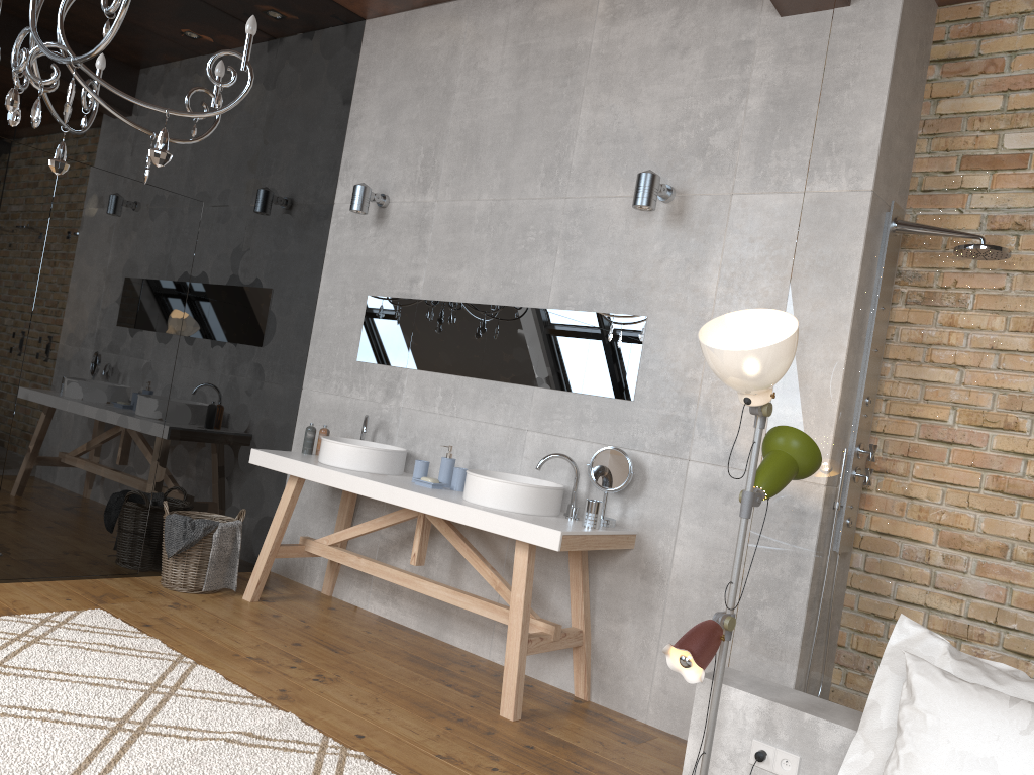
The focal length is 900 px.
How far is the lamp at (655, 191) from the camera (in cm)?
386.2
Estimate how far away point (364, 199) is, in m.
4.96
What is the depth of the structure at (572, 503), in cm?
394.6
